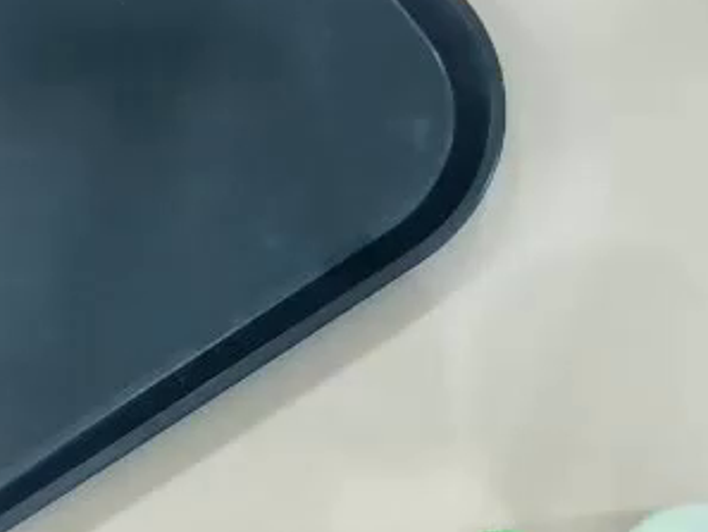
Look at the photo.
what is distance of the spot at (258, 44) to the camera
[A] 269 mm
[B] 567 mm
A
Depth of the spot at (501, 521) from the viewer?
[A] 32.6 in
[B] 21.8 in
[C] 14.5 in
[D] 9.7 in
D
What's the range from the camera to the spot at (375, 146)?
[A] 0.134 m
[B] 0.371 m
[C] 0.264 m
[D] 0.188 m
C
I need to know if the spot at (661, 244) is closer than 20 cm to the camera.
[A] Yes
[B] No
B
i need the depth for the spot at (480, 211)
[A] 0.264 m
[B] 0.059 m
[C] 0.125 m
A
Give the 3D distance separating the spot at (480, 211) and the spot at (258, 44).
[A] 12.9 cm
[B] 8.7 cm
B
